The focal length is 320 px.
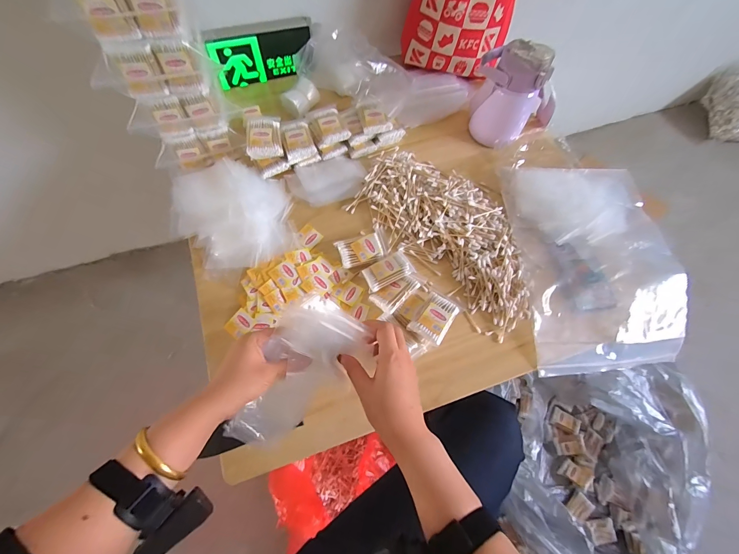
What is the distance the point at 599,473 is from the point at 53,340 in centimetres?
161.7

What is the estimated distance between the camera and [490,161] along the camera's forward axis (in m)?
0.659

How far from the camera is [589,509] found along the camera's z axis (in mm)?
845

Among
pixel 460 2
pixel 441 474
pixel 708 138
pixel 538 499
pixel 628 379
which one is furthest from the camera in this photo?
pixel 708 138

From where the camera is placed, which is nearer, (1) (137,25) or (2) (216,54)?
(1) (137,25)

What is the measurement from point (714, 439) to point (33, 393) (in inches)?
98.21

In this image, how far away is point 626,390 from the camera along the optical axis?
0.885 m

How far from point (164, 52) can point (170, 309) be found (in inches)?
32.16

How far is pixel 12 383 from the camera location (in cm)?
92.9

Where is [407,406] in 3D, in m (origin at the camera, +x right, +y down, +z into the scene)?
(0.040, 0.136, 0.339)

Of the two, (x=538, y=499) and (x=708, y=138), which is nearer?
(x=538, y=499)

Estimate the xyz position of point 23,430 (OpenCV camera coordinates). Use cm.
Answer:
(-97.4, 43.2, 91.1)

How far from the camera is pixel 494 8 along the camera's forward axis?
0.635 meters

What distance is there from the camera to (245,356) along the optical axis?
0.369 meters

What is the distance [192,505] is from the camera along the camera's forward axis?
1.078ft

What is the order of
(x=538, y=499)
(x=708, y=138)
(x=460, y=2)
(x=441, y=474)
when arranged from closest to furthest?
(x=441, y=474), (x=460, y=2), (x=538, y=499), (x=708, y=138)

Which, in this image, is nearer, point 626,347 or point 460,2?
point 626,347

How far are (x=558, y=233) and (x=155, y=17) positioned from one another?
2.280 ft

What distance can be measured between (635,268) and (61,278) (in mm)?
1513

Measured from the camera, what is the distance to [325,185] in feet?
2.025

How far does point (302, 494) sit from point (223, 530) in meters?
0.372

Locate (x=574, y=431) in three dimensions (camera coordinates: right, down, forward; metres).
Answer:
(0.572, 0.431, 0.905)

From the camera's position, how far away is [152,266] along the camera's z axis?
1073 mm
